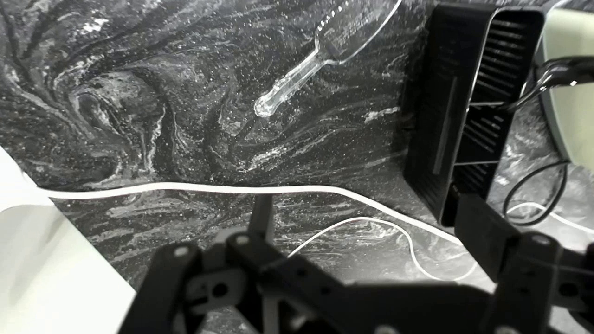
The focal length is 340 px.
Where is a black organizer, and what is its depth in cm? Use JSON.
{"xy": [483, 36], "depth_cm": 33.3}
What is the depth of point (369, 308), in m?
0.077
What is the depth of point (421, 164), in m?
0.470
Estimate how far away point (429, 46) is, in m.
0.432
